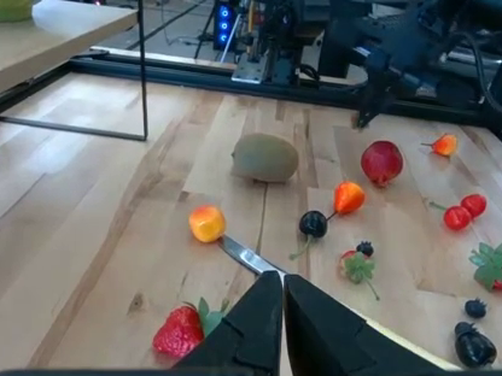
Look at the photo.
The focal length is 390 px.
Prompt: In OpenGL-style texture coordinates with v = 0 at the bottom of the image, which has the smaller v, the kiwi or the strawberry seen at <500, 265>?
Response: the strawberry

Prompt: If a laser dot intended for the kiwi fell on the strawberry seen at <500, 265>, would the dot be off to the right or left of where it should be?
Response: right

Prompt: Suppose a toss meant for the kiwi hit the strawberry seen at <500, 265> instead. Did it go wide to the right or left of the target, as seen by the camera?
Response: right

